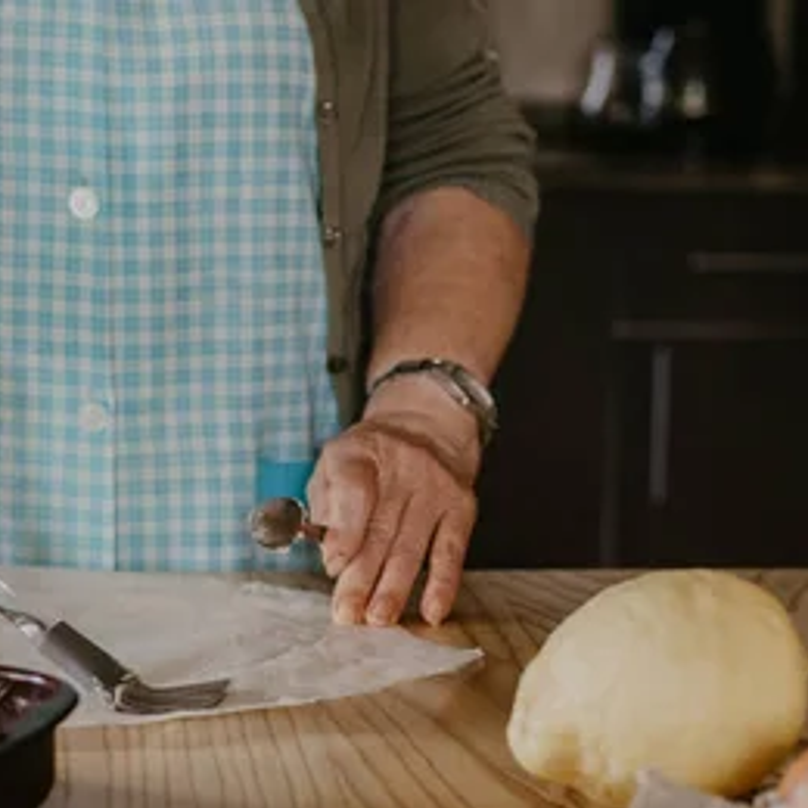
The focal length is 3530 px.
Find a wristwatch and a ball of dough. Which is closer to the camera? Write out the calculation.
Wristwatch: pixel (452, 386), depth ≈ 169.5 cm
Ball of dough: pixel (666, 688), depth ≈ 125.2 cm
Depths: 125.2 < 169.5
Closer to the camera: ball of dough
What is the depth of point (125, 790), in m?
1.304
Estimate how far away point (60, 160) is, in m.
1.778
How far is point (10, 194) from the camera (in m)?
1.776
